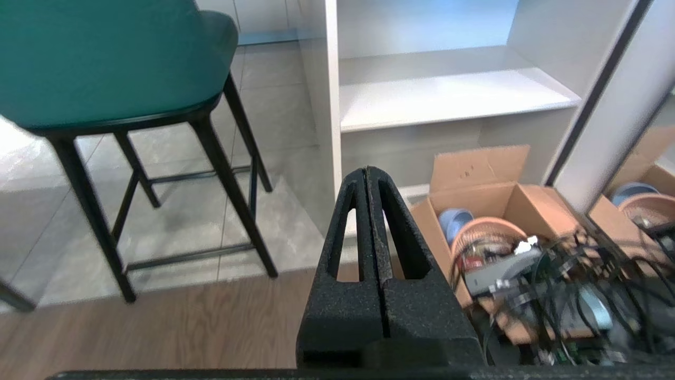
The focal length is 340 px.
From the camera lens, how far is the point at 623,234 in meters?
0.757

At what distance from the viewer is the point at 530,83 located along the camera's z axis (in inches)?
32.45

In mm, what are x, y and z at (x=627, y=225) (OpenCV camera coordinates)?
(661, 78, 775)

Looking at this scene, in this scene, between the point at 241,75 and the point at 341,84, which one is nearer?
the point at 341,84

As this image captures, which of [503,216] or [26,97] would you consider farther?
[503,216]

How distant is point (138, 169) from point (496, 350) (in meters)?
1.074

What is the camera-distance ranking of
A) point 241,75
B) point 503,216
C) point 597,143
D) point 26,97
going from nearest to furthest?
1. point 26,97
2. point 597,143
3. point 503,216
4. point 241,75

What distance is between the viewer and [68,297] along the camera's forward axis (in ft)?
3.171

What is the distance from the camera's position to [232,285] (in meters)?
0.980

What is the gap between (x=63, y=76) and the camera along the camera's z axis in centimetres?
50.9

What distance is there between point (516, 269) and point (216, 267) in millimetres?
804

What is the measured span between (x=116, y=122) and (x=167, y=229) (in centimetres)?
63.0

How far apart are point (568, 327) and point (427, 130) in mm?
771

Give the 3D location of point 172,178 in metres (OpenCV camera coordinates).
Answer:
(-0.546, -0.041, 1.126)

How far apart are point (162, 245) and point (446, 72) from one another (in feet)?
3.269

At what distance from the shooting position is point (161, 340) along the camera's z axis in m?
0.871

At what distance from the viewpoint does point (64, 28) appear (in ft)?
1.506

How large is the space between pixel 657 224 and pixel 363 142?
2.798 feet

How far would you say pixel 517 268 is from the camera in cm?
72.1

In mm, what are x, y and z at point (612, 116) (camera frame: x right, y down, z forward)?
(586, -159, 724)

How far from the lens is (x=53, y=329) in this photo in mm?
904

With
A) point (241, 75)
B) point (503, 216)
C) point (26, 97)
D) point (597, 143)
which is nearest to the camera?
point (26, 97)

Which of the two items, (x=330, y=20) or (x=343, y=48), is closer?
(x=330, y=20)
